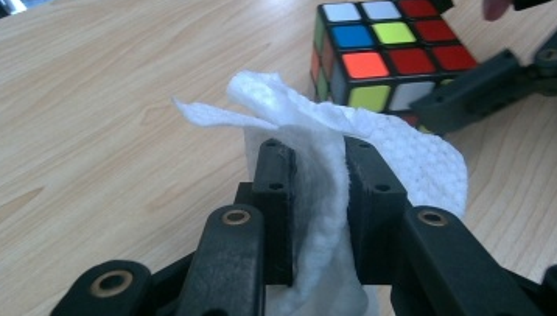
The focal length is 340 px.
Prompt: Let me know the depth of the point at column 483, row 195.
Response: About 176 mm.

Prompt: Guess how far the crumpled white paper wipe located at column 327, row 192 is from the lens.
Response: About 83 mm.

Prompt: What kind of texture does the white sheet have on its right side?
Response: It has a bumpy, embossed texture, a bit like quilting.

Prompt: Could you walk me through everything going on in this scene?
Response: A black gripper is holding a crumpled white wipe between its two jaws above a light wood-grain table. Behind it sits a scrambled puzzle cube with colored squares, and another dark gripper-like part reaches in from the right.

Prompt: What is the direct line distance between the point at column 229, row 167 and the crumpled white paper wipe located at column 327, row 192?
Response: About 115 mm.

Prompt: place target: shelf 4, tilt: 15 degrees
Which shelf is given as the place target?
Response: Shelf 4

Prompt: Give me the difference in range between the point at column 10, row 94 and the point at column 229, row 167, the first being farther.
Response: About 41 mm.

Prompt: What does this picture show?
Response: It shows a black gripper pinching a crumpled white wipe over a wooden table, with a colorful puzzle cube behind it.

